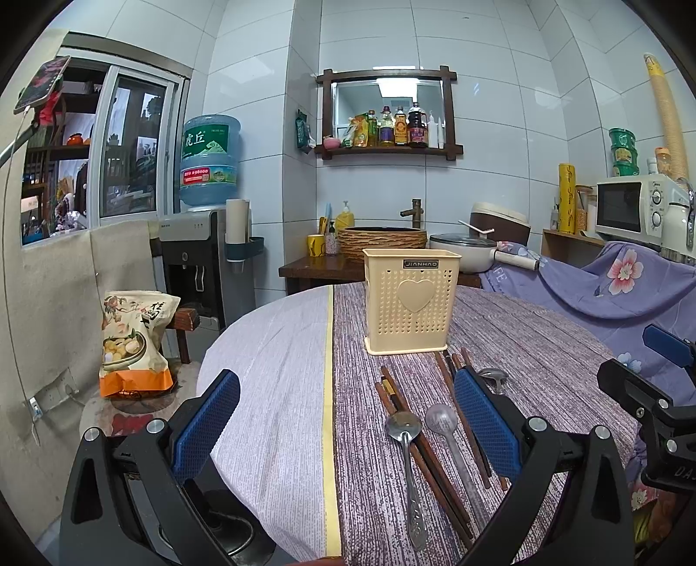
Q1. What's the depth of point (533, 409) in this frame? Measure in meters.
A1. around 0.246 meters

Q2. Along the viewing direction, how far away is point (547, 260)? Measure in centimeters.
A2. around 80.2 centimeters

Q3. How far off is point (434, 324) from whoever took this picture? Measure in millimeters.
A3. around 397 millimeters

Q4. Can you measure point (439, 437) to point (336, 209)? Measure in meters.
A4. around 1.328 meters

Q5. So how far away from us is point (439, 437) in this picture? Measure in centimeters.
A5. around 23.3 centimeters

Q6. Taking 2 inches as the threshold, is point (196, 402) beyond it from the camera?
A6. yes

